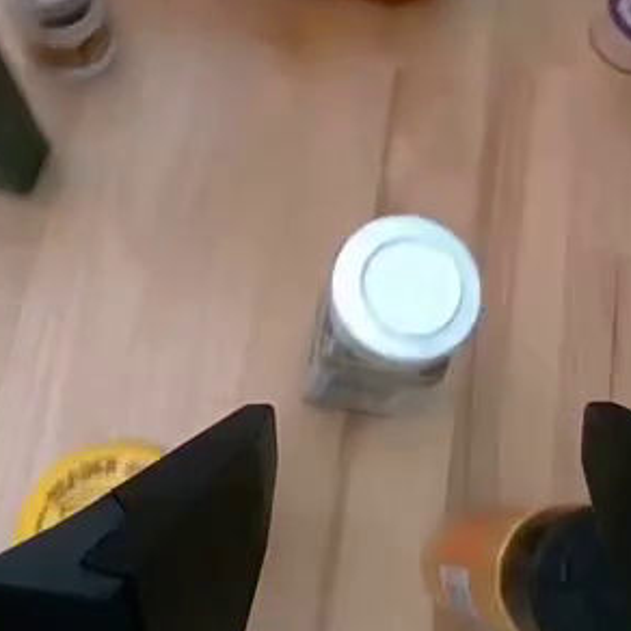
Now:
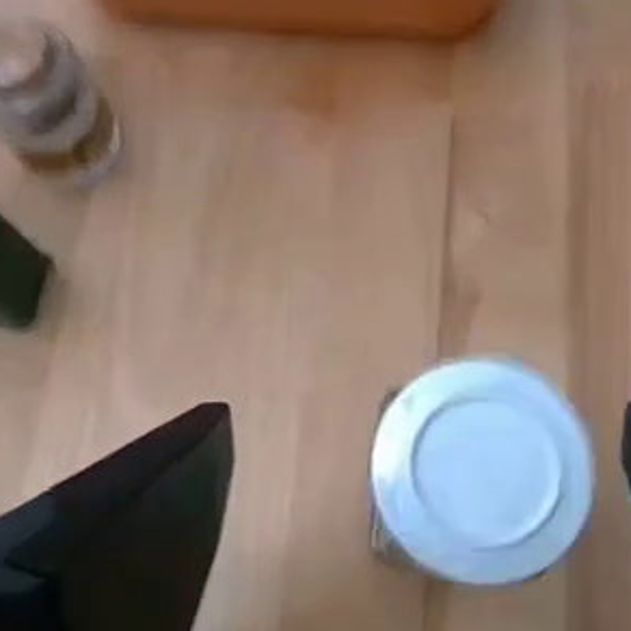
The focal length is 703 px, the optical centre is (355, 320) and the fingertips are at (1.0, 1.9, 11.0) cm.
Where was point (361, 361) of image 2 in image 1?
[310, 249]
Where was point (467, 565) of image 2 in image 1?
[394, 346]
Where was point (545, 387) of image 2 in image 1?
[454, 239]
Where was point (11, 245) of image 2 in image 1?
[27, 119]
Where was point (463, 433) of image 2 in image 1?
[398, 264]
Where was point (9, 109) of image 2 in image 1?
[30, 4]
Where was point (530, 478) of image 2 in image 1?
[440, 294]
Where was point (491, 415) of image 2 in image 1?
[417, 252]
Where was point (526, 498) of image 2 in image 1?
[436, 307]
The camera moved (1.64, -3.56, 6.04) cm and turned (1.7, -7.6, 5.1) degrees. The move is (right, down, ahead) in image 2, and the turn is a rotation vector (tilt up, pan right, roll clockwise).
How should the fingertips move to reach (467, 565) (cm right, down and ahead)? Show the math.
Match in image 1: (394, 346)
Lens distortion: small
Corrected for the turn = (394, 346) rotated by (-1.7, 7.6, -5.1) degrees = (492, 360)
Parallax in y = 360 - 565 = -205 px
Pixels from centre = 360 - 320 = 40 px
Depth = (focal length * move down - pixels from centre * move ahead) / parallax = (703 * (-3.56) - 40 * 6.04) / (-205) = (-2502.68 - 241.6) / (-205) = -2744.28 / (-205) = 13.4 cm
Right of the camera = (x - centre x) * depth / focal length = (467 - 355) * 13.4 / 703 = 2.1 cm
Down from the camera = (y - centre y) * depth / focal length = (565 - 320) * 13.4 / 703 = 4.7 cm
From the fingertips = (right, down, depth) - fingertips = (2.1, 4.7, 13.4) - (1.0, 1.9, 11.0) = (1.1, 2.8, 2.4) cm
Between the fingers? no
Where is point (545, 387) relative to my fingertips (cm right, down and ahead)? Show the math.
Match in image 1: (454, 239)
Lens distortion: small
Corrected for the turn = (454, 239) rotated by (-1.7, 7.6, -5.1) degrees = (544, 245)
Parallax in y = 245 - 387 = -142 px
Pixels from centre = 245 - 320 = -75 px
Depth = (focal length * move down - pixels from centre * move ahead) / parallax = (703 * (-3.56) - (-75) * 6.04) / (-142) = (-2502.68 - (-453)) / (-142) = -2049.68 / (-142) = 14.4 cm
Right of the camera = (x - centre x) * depth / focal length = (545 - 355) * 14.4 / 703 = 3.9 cm
Down from the camera = (y - centre y) * depth / focal length = (387 - 320) * 14.4 / 703 = 1.4 cm
From the fingertips = (right, down, depth) - fingertips = (3.9, 1.4, 14.4) - (1.0, 1.9, 11.0) = (2.9, -0.5, 3.4) cm
Between the fingers? no
